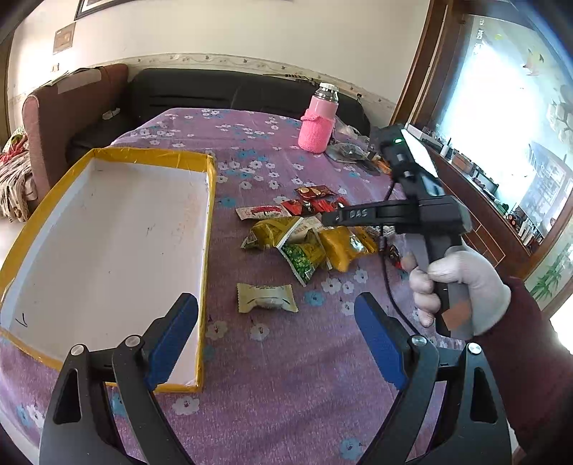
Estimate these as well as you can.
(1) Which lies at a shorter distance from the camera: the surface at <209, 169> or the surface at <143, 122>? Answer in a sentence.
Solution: Comparing the surface at <209, 169> and the surface at <143, 122>, the smaller distance from the camera belongs to the surface at <209, 169>.
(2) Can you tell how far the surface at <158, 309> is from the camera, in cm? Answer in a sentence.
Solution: The depth of the surface at <158, 309> is 17 cm.
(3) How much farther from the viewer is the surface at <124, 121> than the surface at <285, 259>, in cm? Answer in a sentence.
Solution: In this image, the surface at <124, 121> is behind the surface at <285, 259> by roughly 83 cm.
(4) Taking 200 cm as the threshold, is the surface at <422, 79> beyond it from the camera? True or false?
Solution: False
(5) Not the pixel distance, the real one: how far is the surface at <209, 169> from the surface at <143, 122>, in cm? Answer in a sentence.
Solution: The surface at <209, 169> and the surface at <143, 122> sit about 144 cm from each other.
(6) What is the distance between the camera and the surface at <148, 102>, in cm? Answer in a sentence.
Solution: Seen from the camera, the surface at <148, 102> lies at a depth of 117 cm.
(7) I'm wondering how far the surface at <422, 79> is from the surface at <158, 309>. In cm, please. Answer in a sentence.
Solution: Taking depth into account, the surface at <158, 309> and the surface at <422, 79> are 195 cm apart.
